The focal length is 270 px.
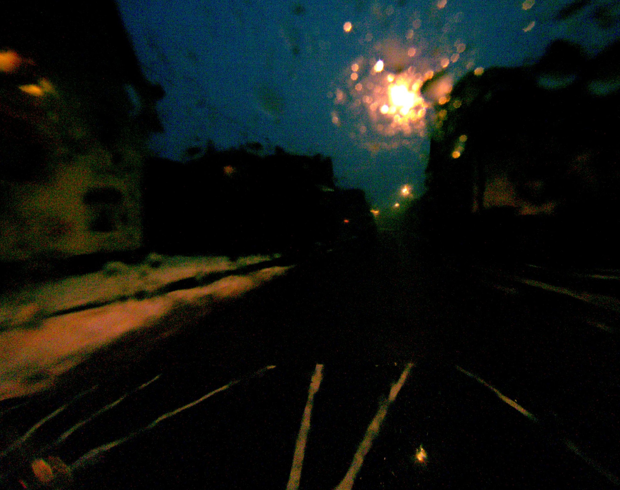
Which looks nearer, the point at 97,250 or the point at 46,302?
the point at 46,302

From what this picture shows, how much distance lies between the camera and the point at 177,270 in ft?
28.7

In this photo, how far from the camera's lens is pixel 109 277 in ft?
24.6

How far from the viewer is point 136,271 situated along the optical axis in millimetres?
8613

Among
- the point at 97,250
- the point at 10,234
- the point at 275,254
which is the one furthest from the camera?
the point at 275,254

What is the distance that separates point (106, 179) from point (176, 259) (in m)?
4.88

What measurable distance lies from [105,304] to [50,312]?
77 centimetres

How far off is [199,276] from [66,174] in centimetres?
425

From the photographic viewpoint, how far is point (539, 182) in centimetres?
1455

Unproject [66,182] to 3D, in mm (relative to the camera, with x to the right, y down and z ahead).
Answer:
(-6406, -1668, 7194)

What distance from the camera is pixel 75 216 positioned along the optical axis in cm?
754

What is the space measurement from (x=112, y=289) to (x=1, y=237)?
2337mm

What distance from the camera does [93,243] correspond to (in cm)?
829

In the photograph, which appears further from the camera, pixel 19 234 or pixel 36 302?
pixel 19 234

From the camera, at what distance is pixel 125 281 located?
23.2ft

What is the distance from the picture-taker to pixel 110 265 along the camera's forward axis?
8.98 m

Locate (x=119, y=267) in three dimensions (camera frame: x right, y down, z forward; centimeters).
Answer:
(-653, 75, 946)

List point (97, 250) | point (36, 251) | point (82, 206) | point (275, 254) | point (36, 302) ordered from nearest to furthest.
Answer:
point (36, 302), point (36, 251), point (82, 206), point (97, 250), point (275, 254)

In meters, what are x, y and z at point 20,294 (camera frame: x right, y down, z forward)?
(-6.19, 1.04, 6.02)

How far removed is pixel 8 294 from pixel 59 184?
2.82 meters

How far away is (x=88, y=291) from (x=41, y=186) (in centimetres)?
233

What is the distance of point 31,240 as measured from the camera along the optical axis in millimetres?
6392
